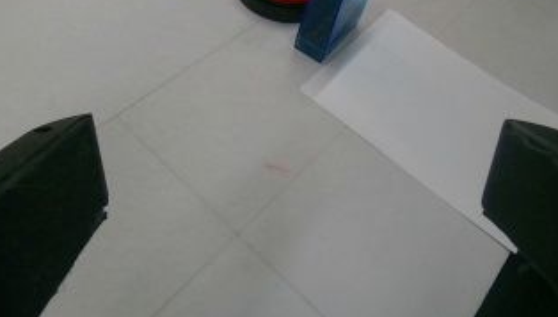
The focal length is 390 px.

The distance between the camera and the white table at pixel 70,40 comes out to 0.223 meters.
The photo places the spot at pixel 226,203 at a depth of 0.188 meters.
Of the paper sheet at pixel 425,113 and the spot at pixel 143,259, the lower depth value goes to the spot at pixel 143,259.
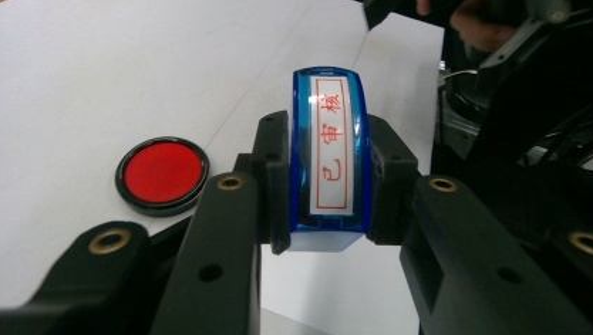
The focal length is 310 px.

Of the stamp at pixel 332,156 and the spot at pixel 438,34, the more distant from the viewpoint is the spot at pixel 438,34.
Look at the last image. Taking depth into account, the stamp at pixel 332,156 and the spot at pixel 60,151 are 0.256 meters apart.
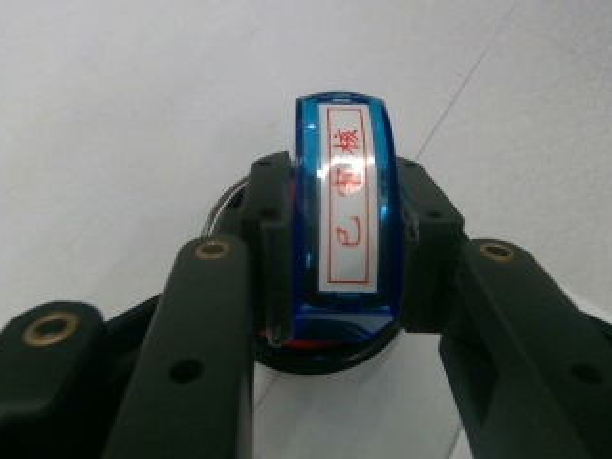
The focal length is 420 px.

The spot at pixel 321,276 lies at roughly 0.092 meters from the camera.
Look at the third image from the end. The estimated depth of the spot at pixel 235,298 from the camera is 0.166 meters.
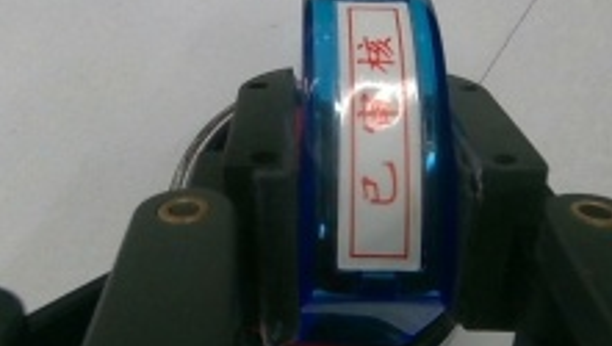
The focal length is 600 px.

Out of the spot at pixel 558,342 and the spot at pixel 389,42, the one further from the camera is the spot at pixel 389,42.
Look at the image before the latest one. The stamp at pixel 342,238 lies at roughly 0.091 meters from the camera.
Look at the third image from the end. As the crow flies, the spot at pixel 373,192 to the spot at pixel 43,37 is 0.414 meters.
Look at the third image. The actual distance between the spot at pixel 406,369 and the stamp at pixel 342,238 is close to 0.063 meters.
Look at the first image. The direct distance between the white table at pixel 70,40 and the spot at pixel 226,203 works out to 0.139 meters.
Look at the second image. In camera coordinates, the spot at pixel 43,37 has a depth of 0.335 meters.
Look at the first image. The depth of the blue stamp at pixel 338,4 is 0.211 meters.
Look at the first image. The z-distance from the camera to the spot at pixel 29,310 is 0.064 meters.
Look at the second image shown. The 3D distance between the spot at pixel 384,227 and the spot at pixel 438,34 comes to 0.455 meters.
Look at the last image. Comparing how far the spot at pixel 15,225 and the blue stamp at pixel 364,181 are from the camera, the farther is the spot at pixel 15,225.
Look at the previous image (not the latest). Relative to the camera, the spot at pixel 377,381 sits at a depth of 0.129 meters.
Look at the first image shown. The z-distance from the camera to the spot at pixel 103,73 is 0.215 meters.
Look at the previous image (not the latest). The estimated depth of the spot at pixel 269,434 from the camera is 0.121 meters.
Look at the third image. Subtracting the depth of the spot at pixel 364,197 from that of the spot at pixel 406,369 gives 0.039 meters.
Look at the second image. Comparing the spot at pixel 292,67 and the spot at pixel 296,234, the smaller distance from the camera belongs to the spot at pixel 296,234.
